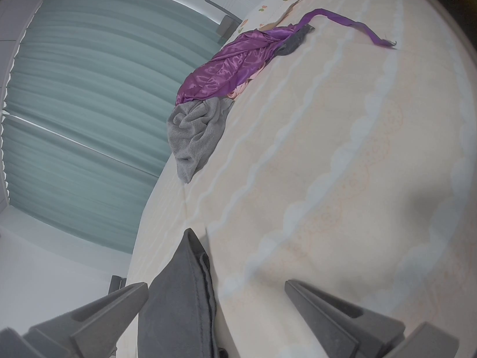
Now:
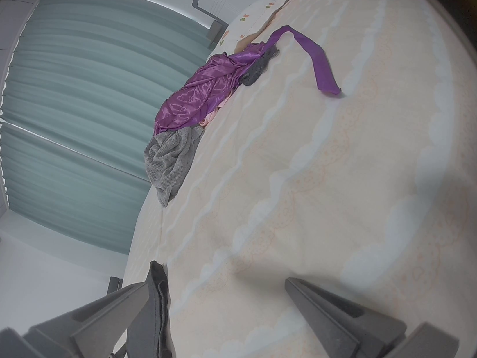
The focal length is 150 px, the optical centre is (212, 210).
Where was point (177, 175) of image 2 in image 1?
[209, 140]
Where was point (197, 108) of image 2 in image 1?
[226, 80]
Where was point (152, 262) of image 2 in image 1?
[187, 231]
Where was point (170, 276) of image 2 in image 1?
[214, 249]
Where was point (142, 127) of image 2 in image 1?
[150, 119]
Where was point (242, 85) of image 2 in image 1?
[278, 56]
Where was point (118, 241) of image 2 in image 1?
[121, 239]
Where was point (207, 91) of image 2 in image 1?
[238, 63]
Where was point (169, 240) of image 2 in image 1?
[205, 208]
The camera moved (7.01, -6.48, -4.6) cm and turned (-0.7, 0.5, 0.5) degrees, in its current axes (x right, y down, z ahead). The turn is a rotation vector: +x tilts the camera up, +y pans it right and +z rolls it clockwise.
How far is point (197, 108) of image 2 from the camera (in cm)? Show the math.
Same point in image 1: (226, 80)
Lens distortion: too large to triangulate
Depth by eye: about 34.5 cm
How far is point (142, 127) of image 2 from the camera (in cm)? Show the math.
Same point in image 1: (150, 119)
Lens distortion: too large to triangulate
Depth by eye: about 130.8 cm
